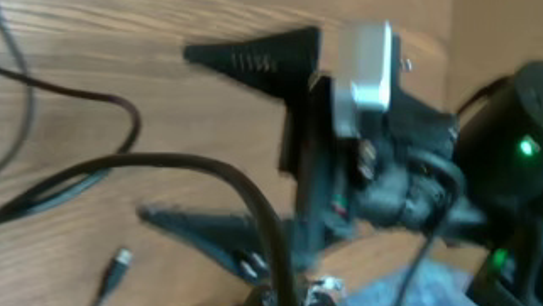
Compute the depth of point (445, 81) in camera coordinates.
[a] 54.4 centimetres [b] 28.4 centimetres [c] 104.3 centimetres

c

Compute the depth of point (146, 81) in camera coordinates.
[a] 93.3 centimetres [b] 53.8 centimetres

b

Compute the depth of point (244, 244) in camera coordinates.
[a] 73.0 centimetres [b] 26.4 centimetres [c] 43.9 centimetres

b

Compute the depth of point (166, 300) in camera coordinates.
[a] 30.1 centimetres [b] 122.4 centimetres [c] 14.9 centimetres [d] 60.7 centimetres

d

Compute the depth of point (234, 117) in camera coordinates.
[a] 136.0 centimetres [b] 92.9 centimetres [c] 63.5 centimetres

c

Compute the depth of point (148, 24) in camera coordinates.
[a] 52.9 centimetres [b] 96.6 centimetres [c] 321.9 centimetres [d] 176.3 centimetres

a

